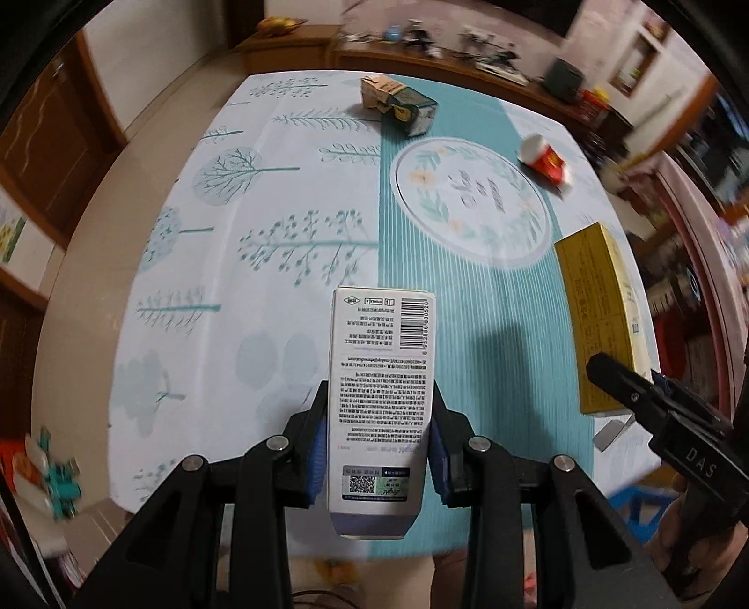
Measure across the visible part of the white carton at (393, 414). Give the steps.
Physical size ≈ 3.2 cm
Edges: (327, 411), (431, 416)
Apparent size = √((431 - 327)² + (416 - 411)²) = 104 px
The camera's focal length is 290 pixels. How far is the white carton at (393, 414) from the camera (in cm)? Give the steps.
Depth = focal length × physical size / apparent size = 290 × 3.2 / 104 = 8.9 cm
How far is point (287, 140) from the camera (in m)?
0.28
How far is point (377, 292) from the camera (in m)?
0.09
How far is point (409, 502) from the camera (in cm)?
8.2
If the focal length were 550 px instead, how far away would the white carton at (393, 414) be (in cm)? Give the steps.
Depth = focal length × physical size / apparent size = 550 × 3.2 / 104 = 16.9 cm
